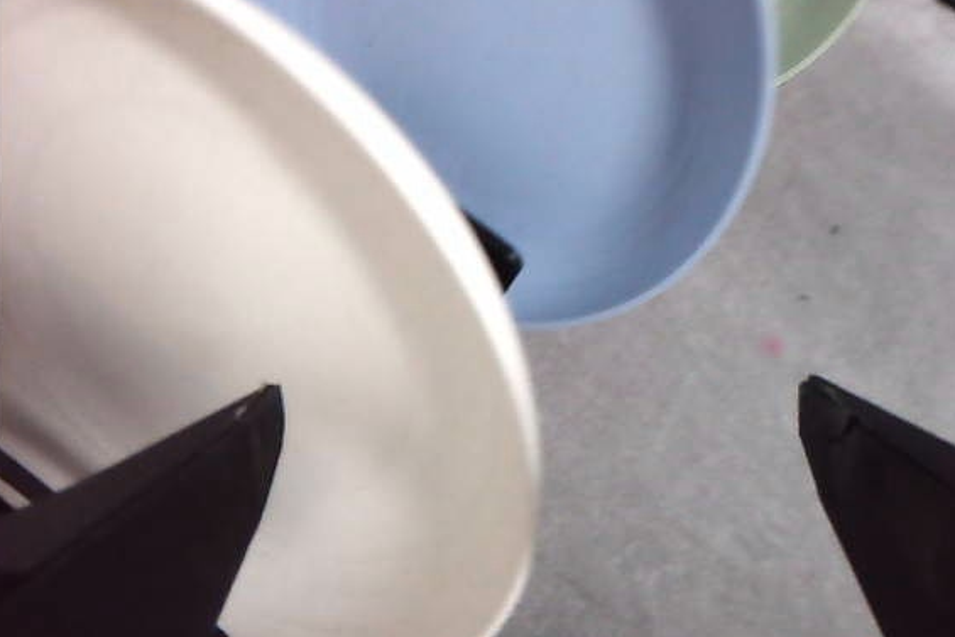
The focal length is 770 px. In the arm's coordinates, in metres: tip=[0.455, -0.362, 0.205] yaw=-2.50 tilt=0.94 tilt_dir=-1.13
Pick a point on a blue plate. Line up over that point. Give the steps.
Blue plate: at (548, 5)
Going straight down, the gripper lands at: (489, 505)
Gap right in the picture ~ 0.012 m
Gap up in the picture ~ 0.150 m
Picture right, in the arm's axes = (cos(yaw), sin(yaw)) = (cos(-2.50), sin(-2.50)) = (-0.801, -0.598)
Picture up, in the arm's axes = (-sin(yaw), cos(yaw)) = (0.598, -0.801)
Move = gap right * picture right + gap up * picture up = 0.012 * (-0.801, -0.598) + 0.150 * (0.598, -0.801) = (0.080, -0.127) m
New position = tip + move = (0.455, -0.362) + (0.080, -0.127) = (0.535, -0.489) m
Length of the move = sqrt(0.080**2 + (-0.127)**2) = 0.150 m
Lined up already (within 0.02 m)? 0.150 >= 0.02, so no
